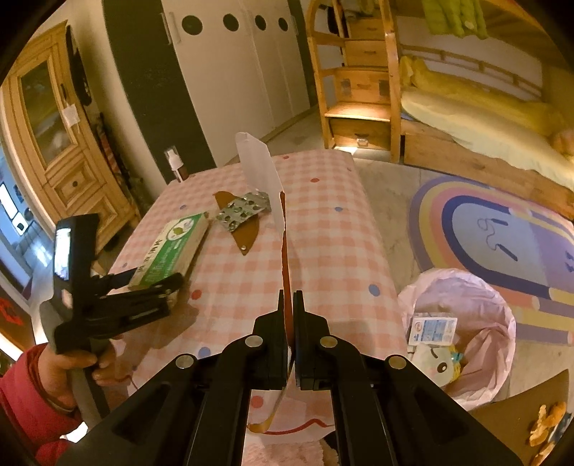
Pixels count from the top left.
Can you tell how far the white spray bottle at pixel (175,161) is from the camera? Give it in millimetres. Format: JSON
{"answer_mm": 458}
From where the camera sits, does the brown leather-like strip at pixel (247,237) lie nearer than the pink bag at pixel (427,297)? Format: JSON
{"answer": true}
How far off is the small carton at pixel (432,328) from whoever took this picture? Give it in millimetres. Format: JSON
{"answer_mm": 364}
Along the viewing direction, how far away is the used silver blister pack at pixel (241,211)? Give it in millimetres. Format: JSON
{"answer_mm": 311}
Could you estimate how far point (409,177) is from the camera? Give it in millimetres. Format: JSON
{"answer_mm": 1052}
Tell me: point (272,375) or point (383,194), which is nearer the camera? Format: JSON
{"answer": "point (272,375)"}
